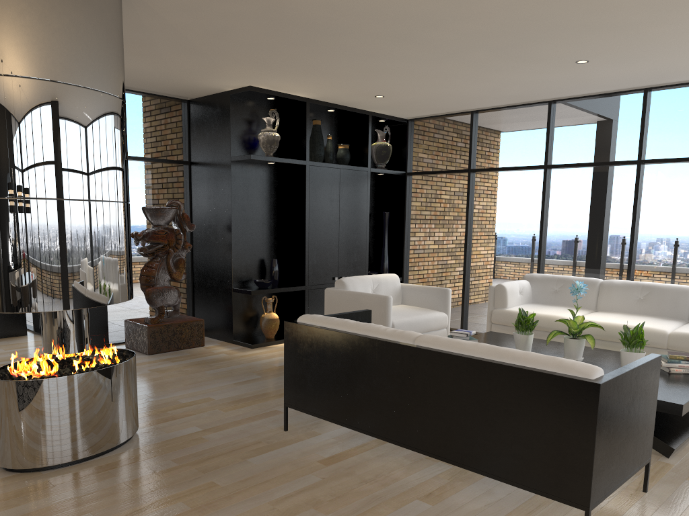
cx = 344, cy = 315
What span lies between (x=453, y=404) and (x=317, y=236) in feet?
14.0

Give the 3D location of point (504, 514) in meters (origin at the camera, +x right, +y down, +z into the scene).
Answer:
(0.78, 0.97, 2.88)

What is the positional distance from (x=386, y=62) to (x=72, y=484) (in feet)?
13.2

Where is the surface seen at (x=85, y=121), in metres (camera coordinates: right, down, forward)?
(-1.39, -1.04, 3.19)

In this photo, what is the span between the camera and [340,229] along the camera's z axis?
7199 millimetres

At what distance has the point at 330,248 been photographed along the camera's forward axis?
280 inches

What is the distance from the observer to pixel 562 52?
4.66 metres

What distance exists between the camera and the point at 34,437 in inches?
127

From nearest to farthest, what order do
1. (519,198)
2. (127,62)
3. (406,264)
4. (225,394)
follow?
(225,394) < (127,62) < (519,198) < (406,264)

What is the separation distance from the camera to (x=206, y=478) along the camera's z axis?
3.24 m

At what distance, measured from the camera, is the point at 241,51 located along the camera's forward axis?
480 centimetres

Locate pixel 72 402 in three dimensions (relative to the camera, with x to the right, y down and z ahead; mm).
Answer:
(-1513, 490, 3303)

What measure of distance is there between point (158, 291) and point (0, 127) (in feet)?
10.7

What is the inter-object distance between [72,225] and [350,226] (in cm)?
446

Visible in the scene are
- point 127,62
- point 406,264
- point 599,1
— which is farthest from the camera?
point 406,264

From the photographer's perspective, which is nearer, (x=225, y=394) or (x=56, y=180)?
(x=56, y=180)

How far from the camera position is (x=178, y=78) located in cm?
576

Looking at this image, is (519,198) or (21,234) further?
(519,198)

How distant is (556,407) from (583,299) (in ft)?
12.7

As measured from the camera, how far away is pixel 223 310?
6766 mm

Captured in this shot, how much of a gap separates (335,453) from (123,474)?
1211mm

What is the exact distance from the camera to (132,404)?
3.73m

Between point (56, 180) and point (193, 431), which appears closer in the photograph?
point (56, 180)
